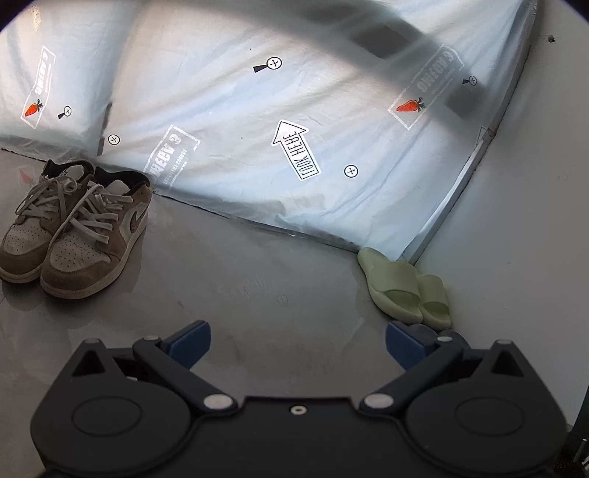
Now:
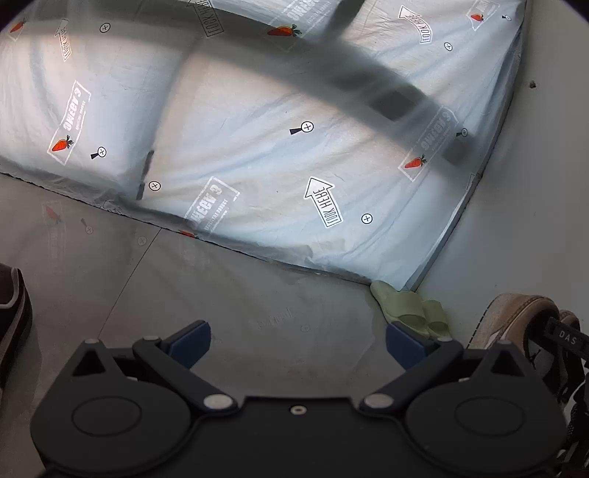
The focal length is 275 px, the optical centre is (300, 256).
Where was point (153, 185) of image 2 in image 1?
[112, 138]
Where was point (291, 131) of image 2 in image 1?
[255, 69]
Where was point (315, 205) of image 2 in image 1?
[285, 153]
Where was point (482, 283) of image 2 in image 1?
[492, 258]
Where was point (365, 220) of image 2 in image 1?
[349, 172]
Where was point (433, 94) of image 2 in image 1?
[431, 33]
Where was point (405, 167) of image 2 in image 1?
[397, 111]
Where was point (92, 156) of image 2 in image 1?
[59, 117]
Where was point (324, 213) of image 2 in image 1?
[296, 162]
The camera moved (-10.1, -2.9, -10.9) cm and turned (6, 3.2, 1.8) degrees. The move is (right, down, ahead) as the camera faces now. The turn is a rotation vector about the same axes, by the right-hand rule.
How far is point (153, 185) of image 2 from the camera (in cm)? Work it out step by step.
In image 1: (112, 138)
Lens distortion: too large to triangulate
Depth ≈ 57.7 cm
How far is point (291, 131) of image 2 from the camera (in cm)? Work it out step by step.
In image 1: (255, 69)
Lens distortion: too large to triangulate
Depth ≈ 57.5 cm
